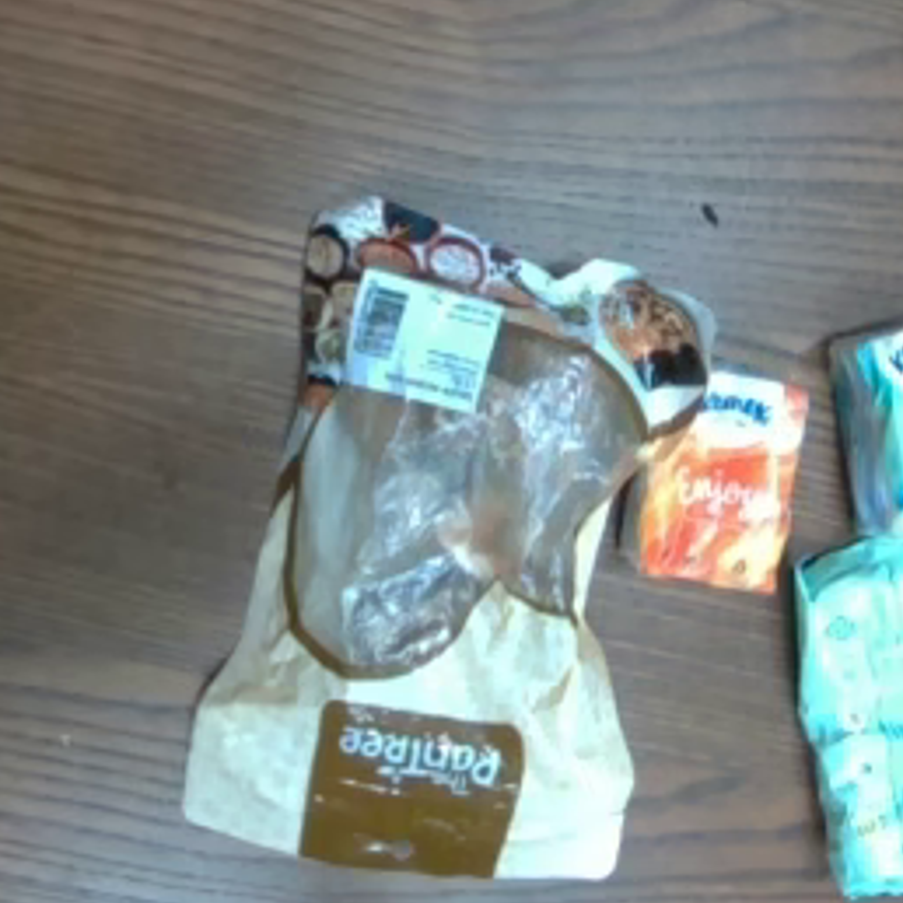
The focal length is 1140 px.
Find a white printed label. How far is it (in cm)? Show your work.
Pixel: (421, 337)
Endpoints: (350, 322), (488, 361)
Size in pixels = sqrt((488 - 350)^2 + (361 - 322)^2) = 143 px
True size: about 4.8 cm
Distance from the camera = focal length * true size / size in pixels = 1140 * 4.8 / 143 = 38.3 cm
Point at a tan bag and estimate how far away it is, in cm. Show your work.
Pixel: (404, 729)
Endpoints: (388, 867), (522, 265)
Size in pixels = sqrt((522 - 388)^2 + (867 - 265)^2) = 617 px
True size: about 21.0 cm
Distance from the camera = focal length * true size / size in pixels = 1140 * 21.0 / 617 = 38.8 cm
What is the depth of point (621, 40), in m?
0.420
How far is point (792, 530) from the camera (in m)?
0.425
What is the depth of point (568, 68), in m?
0.418
